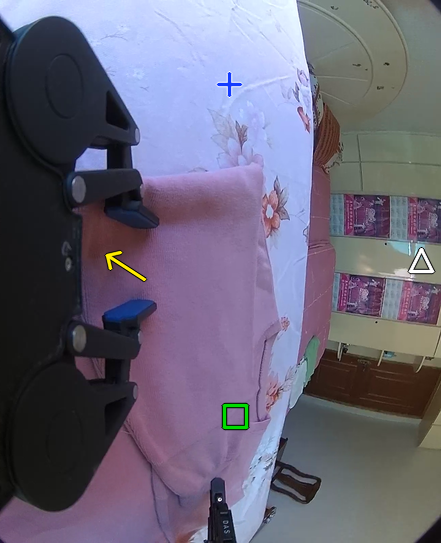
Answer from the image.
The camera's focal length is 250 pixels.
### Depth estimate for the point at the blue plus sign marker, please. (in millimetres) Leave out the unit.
203

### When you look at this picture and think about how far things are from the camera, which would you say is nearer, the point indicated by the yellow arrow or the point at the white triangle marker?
point indicated by the yellow arrow

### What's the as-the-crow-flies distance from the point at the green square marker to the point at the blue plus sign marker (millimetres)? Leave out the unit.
368

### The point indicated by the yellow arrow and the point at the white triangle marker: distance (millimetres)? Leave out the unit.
2447

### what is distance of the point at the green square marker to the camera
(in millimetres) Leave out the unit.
268

